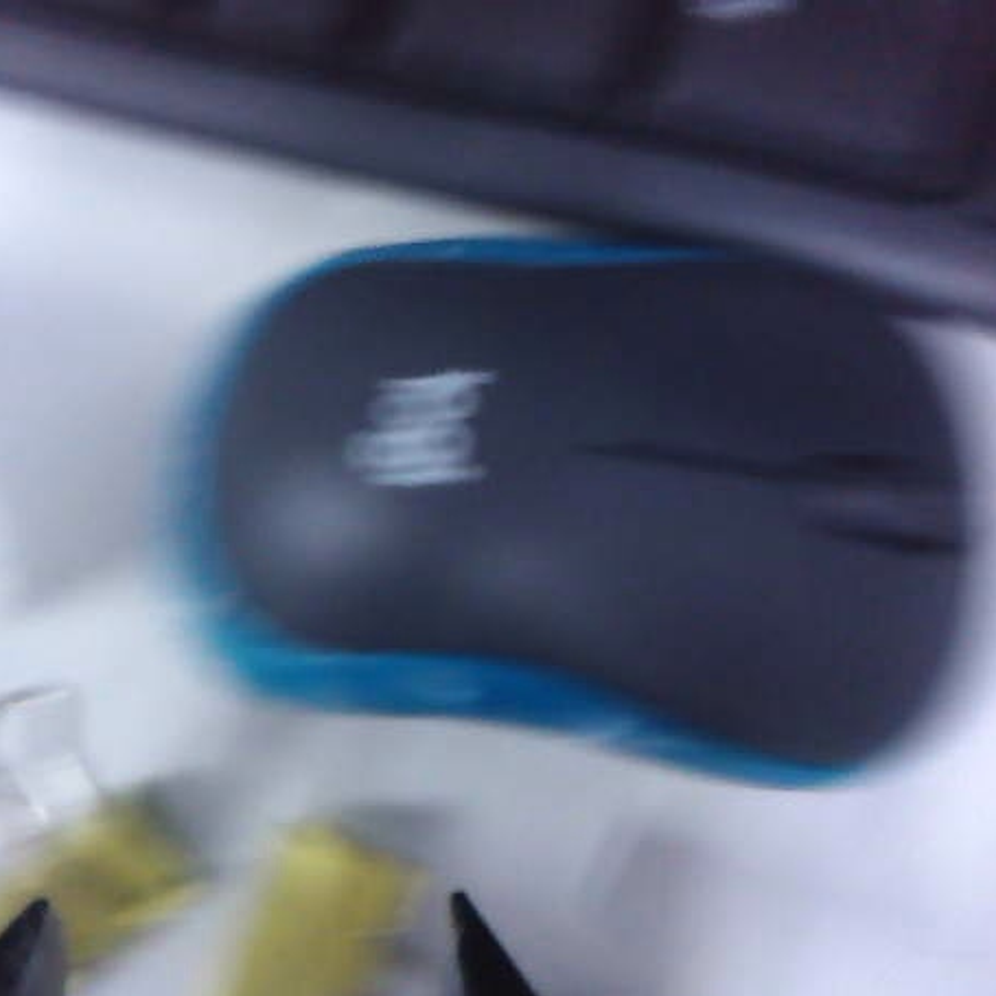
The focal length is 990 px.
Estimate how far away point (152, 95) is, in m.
0.134
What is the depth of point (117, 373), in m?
0.142
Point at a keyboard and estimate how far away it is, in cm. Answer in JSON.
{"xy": [850, 136], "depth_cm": 11.6}
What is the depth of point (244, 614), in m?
0.105
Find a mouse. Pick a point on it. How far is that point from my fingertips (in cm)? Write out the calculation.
Where the fingertips would meet: pixel (261, 909), depth ≈ 9.6 cm
Mouse: pixel (627, 498), depth ≈ 9.5 cm
Ahead = object depth - fingertip depth = 9.5 - 9.6 = -0.1 cm
Right of the fingertips ≈ 3.5 cm
Down from the fingertips ≈ -3.9 cm
Straight-line distance = √(ahead² + right² + down²) = √((-0.1)² + 3.5² + (-3.9)²) = 5.2 cm
